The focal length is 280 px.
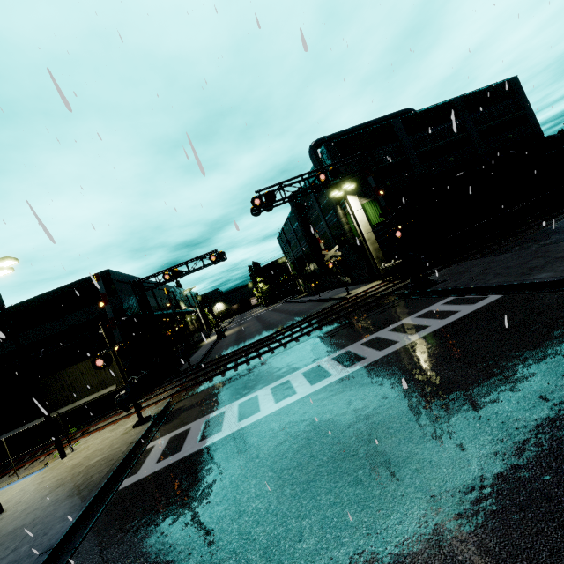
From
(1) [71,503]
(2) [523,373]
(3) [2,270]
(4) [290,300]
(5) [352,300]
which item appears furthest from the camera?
(4) [290,300]

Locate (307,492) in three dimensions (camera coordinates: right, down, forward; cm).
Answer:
(47, 378, 507)

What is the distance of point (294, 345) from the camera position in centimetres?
1697

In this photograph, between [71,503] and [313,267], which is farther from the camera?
[313,267]

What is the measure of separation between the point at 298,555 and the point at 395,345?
7517mm

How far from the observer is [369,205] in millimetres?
28734

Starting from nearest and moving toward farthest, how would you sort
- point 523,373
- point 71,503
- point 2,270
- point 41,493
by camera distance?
point 523,373, point 71,503, point 41,493, point 2,270

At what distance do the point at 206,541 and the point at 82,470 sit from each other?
8713mm

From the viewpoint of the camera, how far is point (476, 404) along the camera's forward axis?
5430 millimetres

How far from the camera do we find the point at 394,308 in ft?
51.7

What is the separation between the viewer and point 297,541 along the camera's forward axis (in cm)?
419

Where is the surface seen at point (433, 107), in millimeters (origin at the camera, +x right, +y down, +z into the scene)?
(16438, -18930, 30672)

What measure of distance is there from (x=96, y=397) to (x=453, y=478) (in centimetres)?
2240

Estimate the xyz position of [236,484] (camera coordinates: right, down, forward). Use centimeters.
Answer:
(-100, 443, 618)

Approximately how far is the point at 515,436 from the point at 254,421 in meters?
6.76

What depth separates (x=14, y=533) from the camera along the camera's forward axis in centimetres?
779

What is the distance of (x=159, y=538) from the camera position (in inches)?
218

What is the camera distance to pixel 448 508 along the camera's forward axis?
3.73 metres

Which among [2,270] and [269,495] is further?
[2,270]

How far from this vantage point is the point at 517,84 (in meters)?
32.2

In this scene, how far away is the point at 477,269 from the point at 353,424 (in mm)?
13280

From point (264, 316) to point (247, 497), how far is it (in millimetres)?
46497

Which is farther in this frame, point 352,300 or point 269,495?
point 352,300
